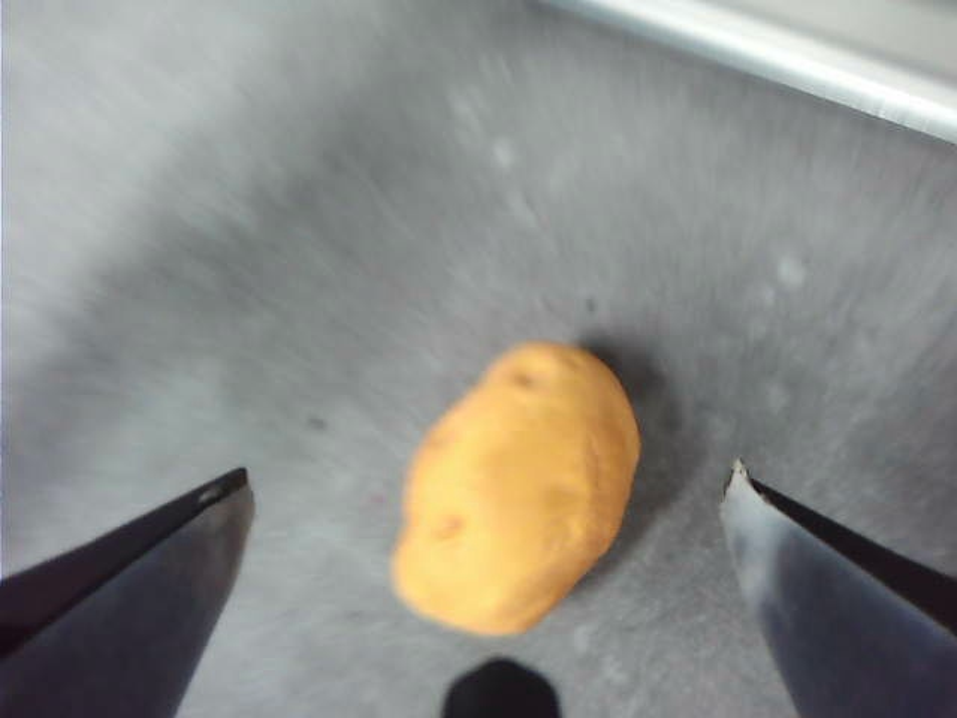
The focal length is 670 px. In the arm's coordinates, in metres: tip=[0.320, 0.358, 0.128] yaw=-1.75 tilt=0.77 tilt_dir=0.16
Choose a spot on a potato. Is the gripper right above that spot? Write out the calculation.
Potato: at (519, 477)
Going straight down, the gripper lands at: (552, 519)
Offset right in the picture ≈ -0.008 m
Offset up in the picture ≈ 0.012 m
Picture right, in the arm's axes = (cos(yaw), sin(yaw)) = (cos(-1.75), sin(-1.75)) = (-0.178, -0.984)
Picture up, in the arm's axes = (-sin(yaw), cos(yaw)) = (0.984, -0.178)
Move = offset right × picture right + offset up × picture up = -0.008 × (-0.178, -0.984) + 0.012 × (0.984, -0.178) = (0.013, 0.006) m
Goal = tip + move = (0.320, 0.358) + (0.013, 0.006) = (0.333, 0.364) m
Distance to move = √(0.013² + 0.006²) = 0.014 m
Lined up (within 0.02 m)? 0.014 < 0.02, so yes
